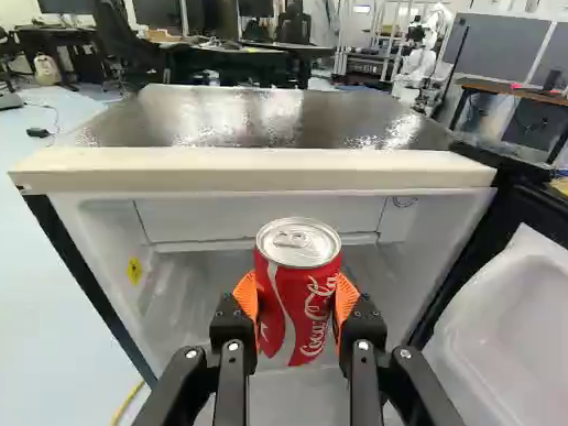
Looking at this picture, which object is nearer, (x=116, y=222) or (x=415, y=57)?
(x=116, y=222)

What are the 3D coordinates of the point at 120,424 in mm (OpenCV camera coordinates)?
(-453, 584, 678)

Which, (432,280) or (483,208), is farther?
(432,280)

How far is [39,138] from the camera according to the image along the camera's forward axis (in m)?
2.582

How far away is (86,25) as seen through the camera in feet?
13.358

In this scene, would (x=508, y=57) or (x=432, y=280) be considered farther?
(x=508, y=57)

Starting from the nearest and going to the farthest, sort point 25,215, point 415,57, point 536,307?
point 536,307
point 25,215
point 415,57

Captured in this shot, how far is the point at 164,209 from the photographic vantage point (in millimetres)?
338

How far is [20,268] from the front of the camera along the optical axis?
1181mm

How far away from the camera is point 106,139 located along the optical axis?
0.278 meters

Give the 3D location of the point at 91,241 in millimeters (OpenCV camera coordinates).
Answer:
(-190, 29, 267)

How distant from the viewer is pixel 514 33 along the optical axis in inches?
92.52

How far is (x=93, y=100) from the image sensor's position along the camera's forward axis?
3.782 m

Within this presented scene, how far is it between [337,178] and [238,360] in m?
0.178

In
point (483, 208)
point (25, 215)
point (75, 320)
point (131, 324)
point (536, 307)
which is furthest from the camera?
point (25, 215)

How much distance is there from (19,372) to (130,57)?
1.708 meters

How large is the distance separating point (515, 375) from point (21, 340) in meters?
1.346

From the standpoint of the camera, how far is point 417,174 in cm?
24.9

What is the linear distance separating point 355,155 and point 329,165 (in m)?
0.040

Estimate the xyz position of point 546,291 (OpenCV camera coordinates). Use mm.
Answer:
(239, 70, 216)

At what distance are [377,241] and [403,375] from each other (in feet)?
1.089

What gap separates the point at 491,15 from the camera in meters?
2.391

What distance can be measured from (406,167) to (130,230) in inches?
12.78
